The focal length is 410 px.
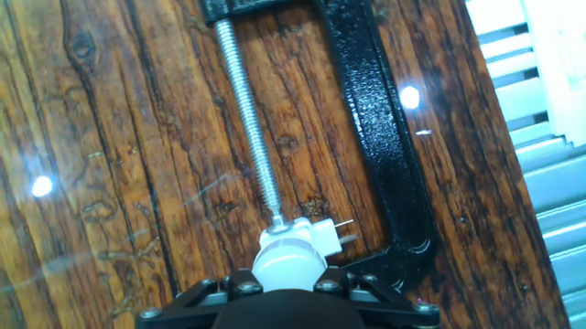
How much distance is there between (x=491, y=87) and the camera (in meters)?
0.358

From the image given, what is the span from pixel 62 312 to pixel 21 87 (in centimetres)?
19.0

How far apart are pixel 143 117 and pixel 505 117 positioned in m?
0.310

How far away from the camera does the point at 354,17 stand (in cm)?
34.2

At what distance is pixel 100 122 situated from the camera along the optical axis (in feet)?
1.130

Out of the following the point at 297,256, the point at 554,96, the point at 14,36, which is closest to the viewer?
the point at 297,256

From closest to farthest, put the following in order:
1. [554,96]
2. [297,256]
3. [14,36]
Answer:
[297,256] → [14,36] → [554,96]

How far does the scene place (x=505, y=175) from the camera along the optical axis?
0.362 metres

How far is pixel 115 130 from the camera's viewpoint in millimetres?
345

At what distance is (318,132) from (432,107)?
10.1 centimetres

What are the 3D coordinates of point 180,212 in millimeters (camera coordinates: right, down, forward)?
(-97, 44, 350)

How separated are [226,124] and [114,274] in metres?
0.157

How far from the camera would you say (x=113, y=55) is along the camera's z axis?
13.50 inches

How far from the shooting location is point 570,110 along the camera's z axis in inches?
14.26

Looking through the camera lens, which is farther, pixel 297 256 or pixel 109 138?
pixel 109 138

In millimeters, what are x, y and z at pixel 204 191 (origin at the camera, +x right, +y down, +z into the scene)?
(-77, 26, 350)

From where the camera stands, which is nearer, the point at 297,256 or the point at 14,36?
the point at 297,256

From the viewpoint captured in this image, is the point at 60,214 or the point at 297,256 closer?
the point at 297,256

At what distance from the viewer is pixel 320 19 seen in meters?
0.349

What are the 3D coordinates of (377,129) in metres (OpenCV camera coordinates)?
(0.069, -0.026, 0.345)

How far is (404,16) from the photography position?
0.353 m

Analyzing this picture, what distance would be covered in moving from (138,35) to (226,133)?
108 mm

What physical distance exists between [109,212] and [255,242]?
124 mm
